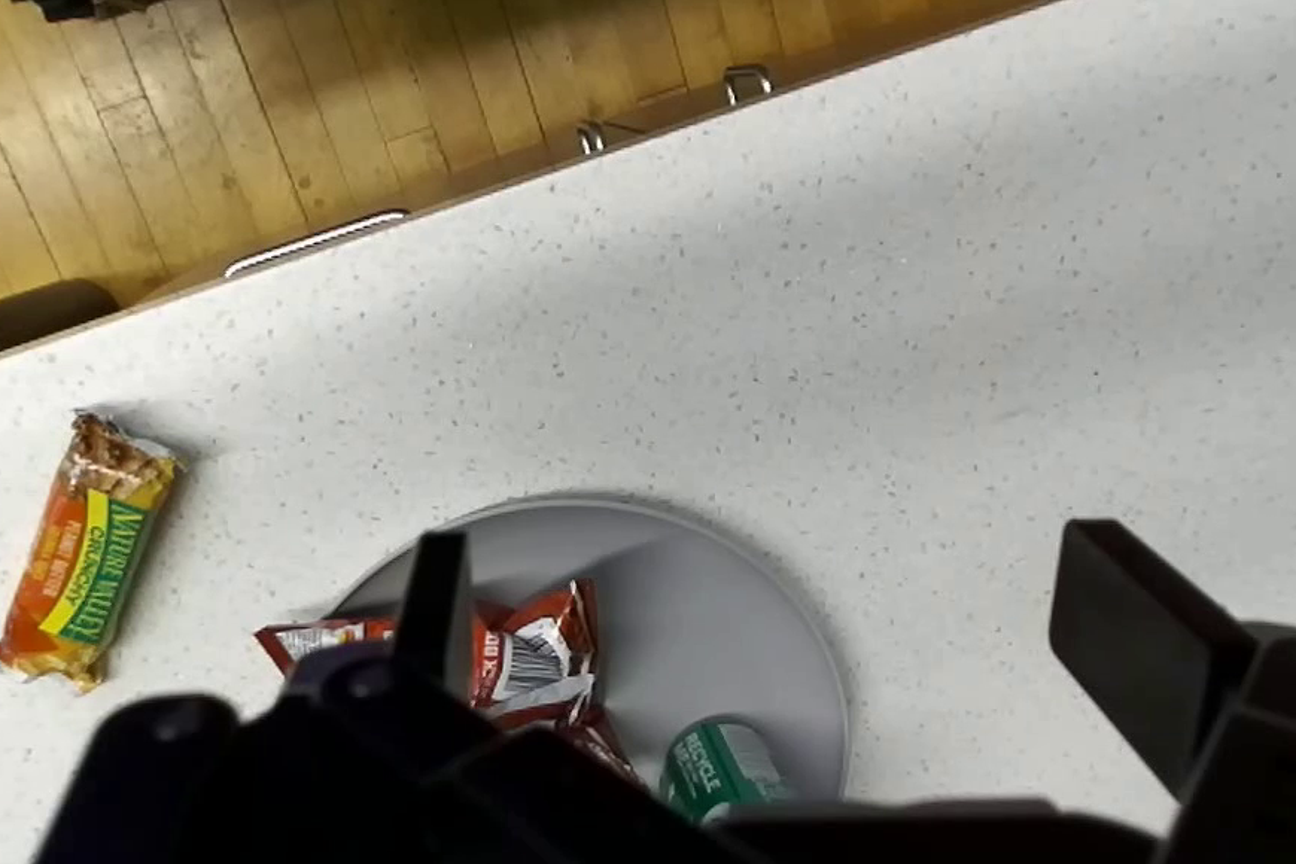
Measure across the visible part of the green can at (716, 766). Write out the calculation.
Actual size ≈ 5.3 cm
Edges: (659, 781), (773, 753)
Apparent size = √((773 − 659)² + (781 − 753)²) = 117 px
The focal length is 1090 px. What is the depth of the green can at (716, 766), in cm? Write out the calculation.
Depth = focal length × actual size ÷ apparent size = 1090 × 5.3 ÷ 117 = 49.4 cm
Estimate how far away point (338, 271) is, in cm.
43.4
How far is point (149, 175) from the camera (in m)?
1.174
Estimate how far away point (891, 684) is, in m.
0.513
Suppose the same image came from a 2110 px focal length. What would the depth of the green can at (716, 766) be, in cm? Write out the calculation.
Depth = focal length × actual size ÷ apparent size = 2110 × 5.3 ÷ 117 = 95.6 cm
